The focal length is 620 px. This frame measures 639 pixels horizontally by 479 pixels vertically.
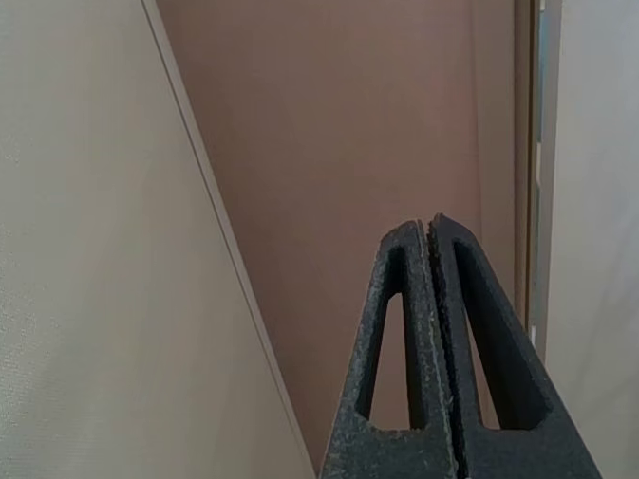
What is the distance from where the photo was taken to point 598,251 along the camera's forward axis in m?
0.563

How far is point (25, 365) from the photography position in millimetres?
277

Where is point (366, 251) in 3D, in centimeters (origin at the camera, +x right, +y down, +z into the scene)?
(5.5, 1.5, 69.9)

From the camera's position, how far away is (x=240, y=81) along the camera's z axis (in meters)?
0.608

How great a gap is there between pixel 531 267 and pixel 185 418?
35.1cm

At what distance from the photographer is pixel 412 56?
22.65 inches

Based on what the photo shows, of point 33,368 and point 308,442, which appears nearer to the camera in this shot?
point 33,368

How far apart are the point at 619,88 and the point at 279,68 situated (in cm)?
30.4

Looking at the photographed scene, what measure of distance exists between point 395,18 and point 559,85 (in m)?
0.164

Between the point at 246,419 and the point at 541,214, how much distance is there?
1.078ft

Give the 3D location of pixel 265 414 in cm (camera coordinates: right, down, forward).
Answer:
(-5.3, 17.9, 62.4)

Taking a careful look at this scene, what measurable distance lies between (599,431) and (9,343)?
66.7 centimetres

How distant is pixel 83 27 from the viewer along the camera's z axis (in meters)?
0.373

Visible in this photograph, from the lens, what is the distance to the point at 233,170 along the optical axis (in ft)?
2.176

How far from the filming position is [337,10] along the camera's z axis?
0.562 metres

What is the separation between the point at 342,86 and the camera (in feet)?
1.966

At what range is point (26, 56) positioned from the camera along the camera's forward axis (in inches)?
12.34

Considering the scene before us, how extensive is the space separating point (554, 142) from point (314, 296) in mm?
347

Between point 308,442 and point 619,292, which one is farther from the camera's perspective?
point 308,442

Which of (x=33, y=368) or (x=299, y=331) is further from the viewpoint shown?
(x=299, y=331)

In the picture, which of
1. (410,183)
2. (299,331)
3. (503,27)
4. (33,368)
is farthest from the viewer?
(299,331)

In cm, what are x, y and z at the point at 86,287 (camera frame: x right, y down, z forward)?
(-12.2, 2.6, 33.5)

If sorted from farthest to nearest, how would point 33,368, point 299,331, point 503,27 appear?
point 299,331
point 503,27
point 33,368
